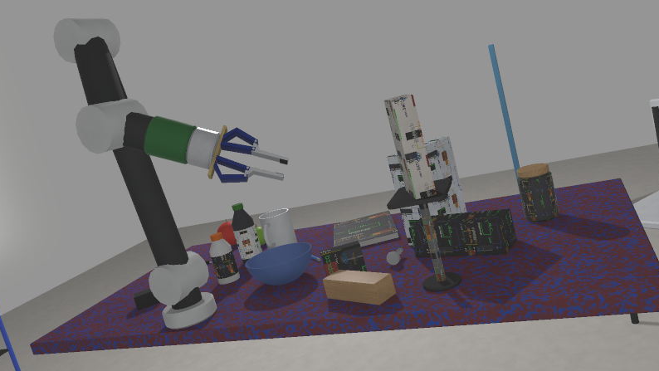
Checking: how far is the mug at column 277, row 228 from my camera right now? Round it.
155 cm.
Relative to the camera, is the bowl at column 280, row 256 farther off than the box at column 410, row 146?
Yes
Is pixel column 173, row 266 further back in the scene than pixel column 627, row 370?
No
